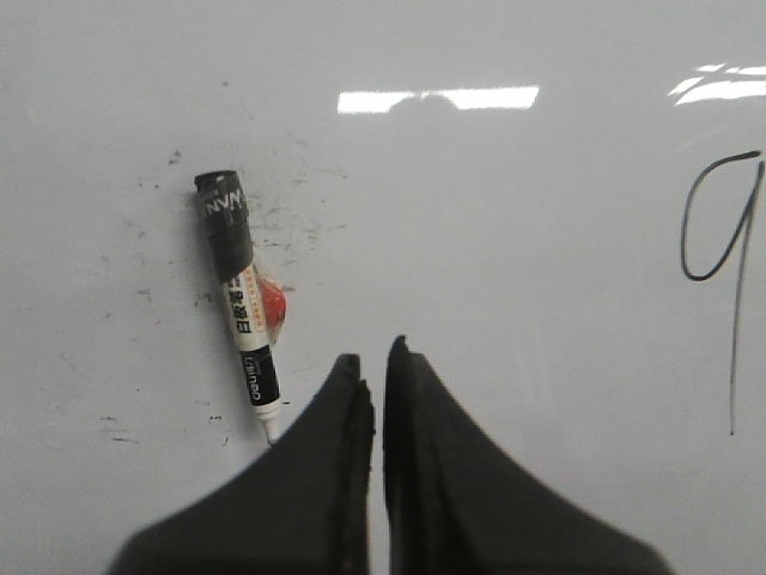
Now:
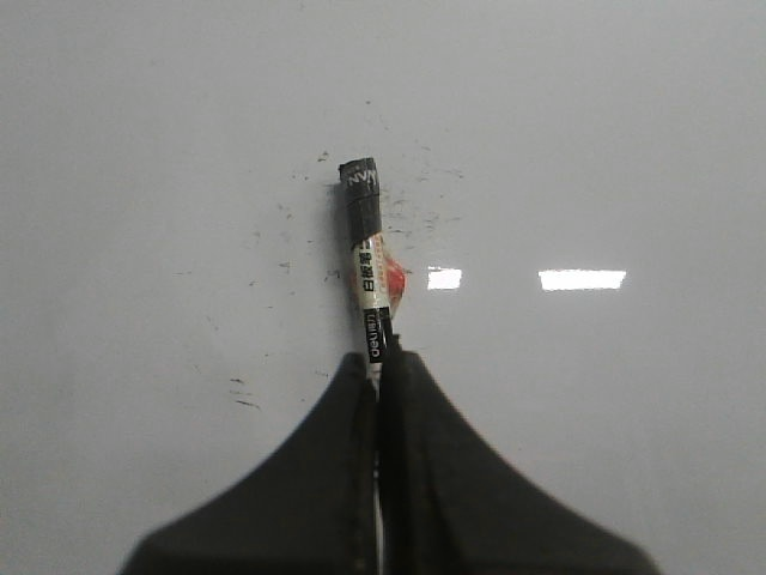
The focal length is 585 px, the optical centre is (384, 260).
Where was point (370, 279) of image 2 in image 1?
[244, 320]
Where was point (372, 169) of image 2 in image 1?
[236, 190]
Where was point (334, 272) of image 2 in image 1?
[204, 296]
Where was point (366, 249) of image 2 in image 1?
[237, 287]
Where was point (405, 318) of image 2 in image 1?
[290, 338]
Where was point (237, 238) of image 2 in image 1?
[81, 265]
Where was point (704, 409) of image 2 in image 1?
[590, 399]
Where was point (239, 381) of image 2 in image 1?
[111, 419]
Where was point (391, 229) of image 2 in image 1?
[267, 242]
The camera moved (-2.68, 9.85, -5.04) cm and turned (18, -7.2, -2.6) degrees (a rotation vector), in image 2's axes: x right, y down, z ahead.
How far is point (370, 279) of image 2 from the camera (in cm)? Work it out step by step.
Match in image 1: (244, 320)
Lens distortion: small
Corrected for the turn = (244, 320) rotated by (-18, 7.2, 2.6) degrees = (305, 510)
Shift in y = 510 - 279 = 231 px
Pixels from centre = 510 - 260 = 250 px
Depth = (focal length * move down - pixels from centre * move ahead) / shift = (585 * 9.85 - 250 * (-5.04)) / 231 = (5762.25 - (-1260)) / 231 = 7022.25 / 231 = 30.4 cm
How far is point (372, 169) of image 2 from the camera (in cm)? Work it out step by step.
Match in image 1: (236, 190)
Lens distortion: small
Corrected for the turn = (236, 190) rotated by (-18, 7.2, 2.6) degrees = (311, 370)
Shift in y = 370 - 169 = 201 px
Pixels from centre = 370 - 260 = 110 px
Depth = (focal length * move down - pixels from centre * move ahead) / shift = (585 * 9.85 - 110 * (-5.04)) / 201 = (5762.25 - (-554.4)) / 201 = 6316.65 / 201 = 31.4 cm
